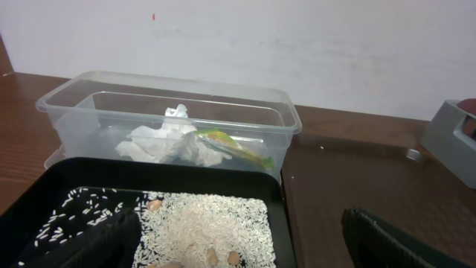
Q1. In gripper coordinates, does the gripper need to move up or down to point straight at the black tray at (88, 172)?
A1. Down

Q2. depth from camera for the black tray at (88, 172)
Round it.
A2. 12 inches

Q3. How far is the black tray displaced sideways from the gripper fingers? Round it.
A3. Left 7 inches

